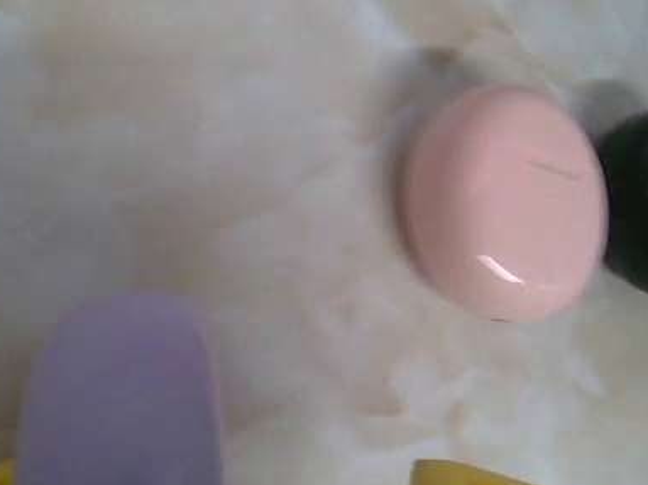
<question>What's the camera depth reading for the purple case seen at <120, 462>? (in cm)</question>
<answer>5.5 cm</answer>
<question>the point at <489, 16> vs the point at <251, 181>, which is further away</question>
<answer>the point at <489, 16></answer>
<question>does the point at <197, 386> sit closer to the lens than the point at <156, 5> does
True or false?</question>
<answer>true</answer>
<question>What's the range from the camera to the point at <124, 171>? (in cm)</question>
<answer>10.4 cm</answer>
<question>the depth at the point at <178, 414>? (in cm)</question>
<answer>6.0 cm</answer>
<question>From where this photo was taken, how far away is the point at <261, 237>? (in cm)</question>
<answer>11.9 cm</answer>
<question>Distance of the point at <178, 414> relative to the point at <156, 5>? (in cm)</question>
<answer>7.8 cm</answer>
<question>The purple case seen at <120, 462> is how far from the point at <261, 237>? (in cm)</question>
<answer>6.7 cm</answer>
